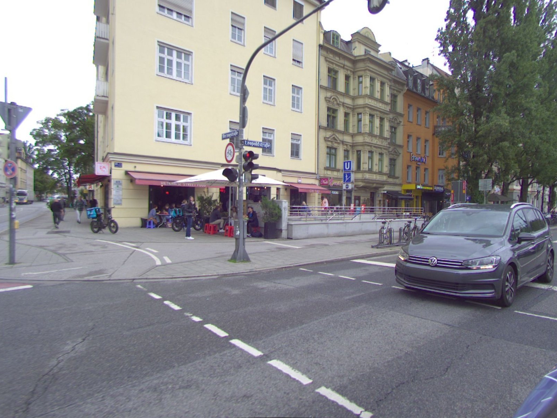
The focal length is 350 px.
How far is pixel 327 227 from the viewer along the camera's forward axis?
53.4 feet

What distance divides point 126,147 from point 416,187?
29689 millimetres

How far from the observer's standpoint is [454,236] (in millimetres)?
6105

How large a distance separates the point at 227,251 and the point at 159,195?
687 inches

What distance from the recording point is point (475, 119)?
3191cm

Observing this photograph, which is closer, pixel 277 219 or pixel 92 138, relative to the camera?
pixel 277 219

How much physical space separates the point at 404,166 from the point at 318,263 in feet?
103

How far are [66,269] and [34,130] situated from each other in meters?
63.2

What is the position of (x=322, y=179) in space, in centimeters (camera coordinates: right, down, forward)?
(369, -236, 2880)

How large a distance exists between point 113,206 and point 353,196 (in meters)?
20.8

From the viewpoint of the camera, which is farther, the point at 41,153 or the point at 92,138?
the point at 41,153

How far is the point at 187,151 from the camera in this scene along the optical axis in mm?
21249

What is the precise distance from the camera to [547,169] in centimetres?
3564

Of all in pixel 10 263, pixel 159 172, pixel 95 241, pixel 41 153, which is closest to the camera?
pixel 10 263

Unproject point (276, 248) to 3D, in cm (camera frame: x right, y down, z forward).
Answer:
(-5, 130, 1182)

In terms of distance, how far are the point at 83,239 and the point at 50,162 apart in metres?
51.7

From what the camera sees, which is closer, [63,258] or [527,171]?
[63,258]

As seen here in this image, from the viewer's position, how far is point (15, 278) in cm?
710

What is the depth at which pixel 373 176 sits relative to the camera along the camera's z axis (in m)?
32.0

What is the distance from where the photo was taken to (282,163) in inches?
1035

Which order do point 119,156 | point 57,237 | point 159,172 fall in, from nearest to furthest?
point 57,237, point 119,156, point 159,172

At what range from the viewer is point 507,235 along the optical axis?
228 inches

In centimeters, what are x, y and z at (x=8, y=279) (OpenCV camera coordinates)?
(-547, 138, 704)
